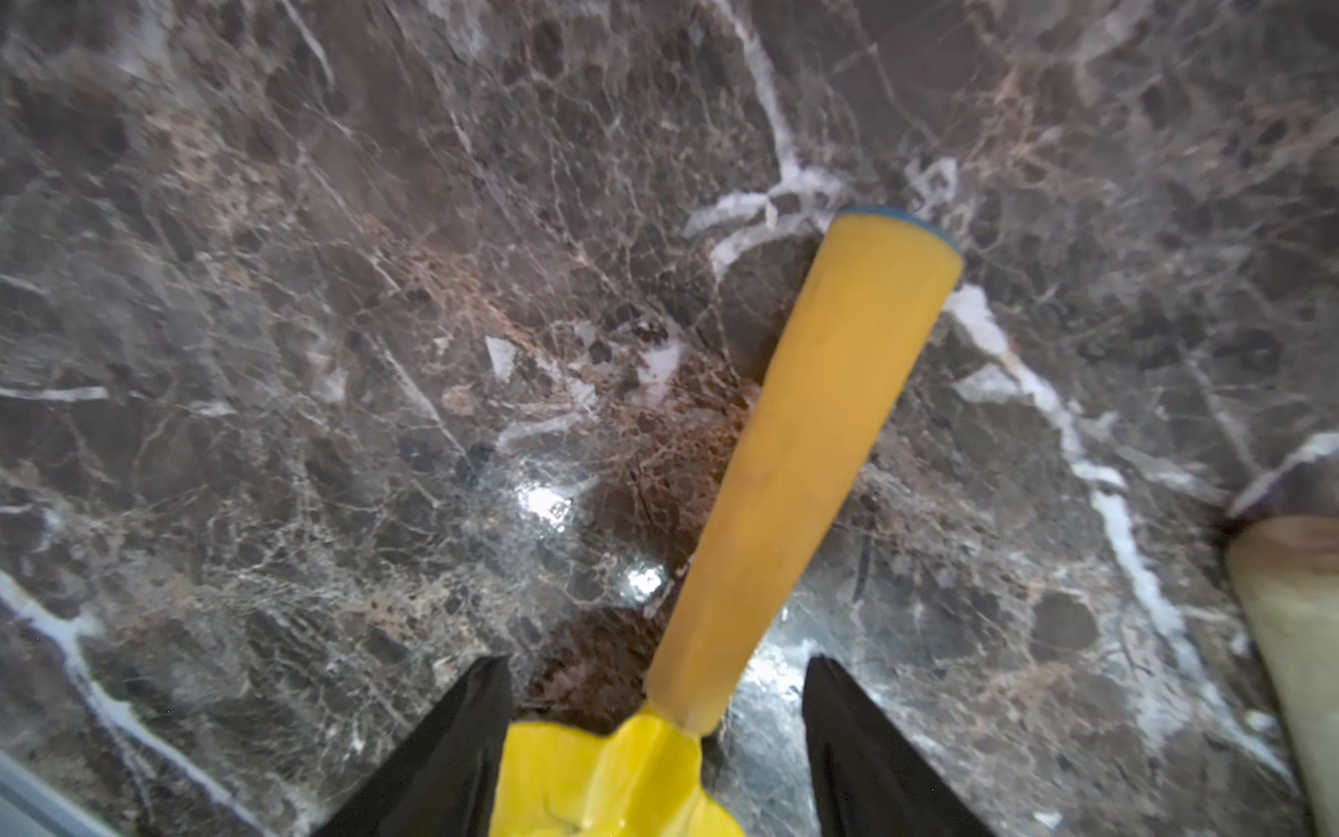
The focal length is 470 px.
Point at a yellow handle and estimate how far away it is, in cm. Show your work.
Pixel: (886, 268)
Endpoints: (737, 444), (844, 498)
Size in the image = sqrt((844 - 737)^2 + (498 - 444)^2) = 120 px
Physical size: about 2.3 cm
Depth = focal length * physical size / size in the image = 470 * 2.3 / 120 = 9.0 cm
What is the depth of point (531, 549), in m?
0.125
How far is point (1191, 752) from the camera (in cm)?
11.6
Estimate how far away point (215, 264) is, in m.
0.121
